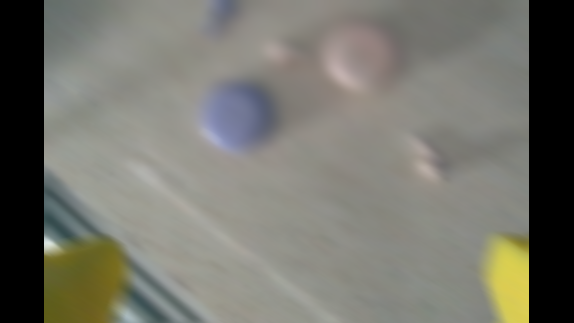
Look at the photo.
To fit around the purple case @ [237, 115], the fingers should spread 5 centimeters.
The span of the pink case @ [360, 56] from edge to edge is 5 centimeters.
